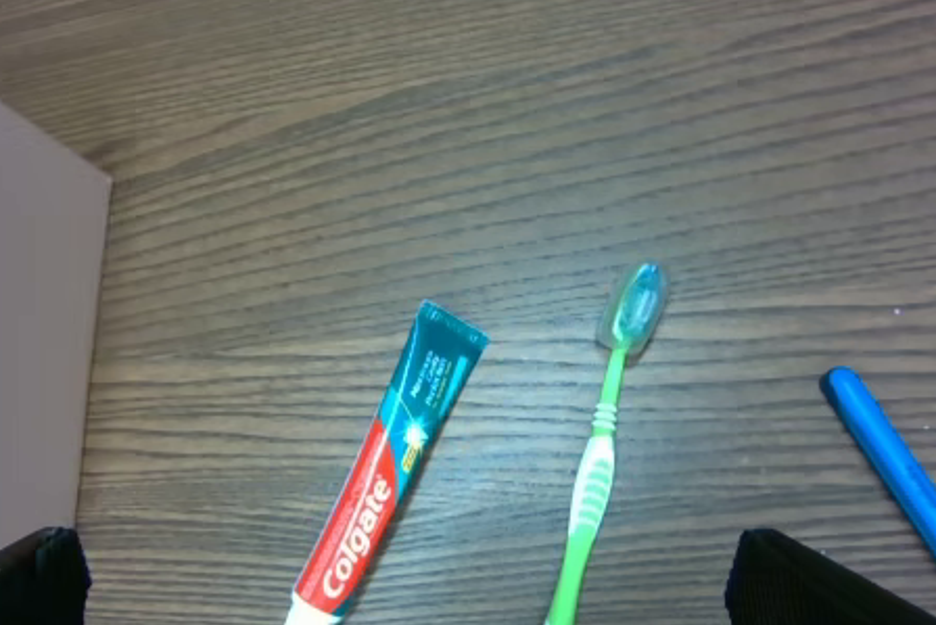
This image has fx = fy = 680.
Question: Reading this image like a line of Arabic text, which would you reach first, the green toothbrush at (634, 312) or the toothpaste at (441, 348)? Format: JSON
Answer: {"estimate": "the green toothbrush"}

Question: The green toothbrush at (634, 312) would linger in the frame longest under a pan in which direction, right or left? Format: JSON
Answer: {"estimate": "right"}

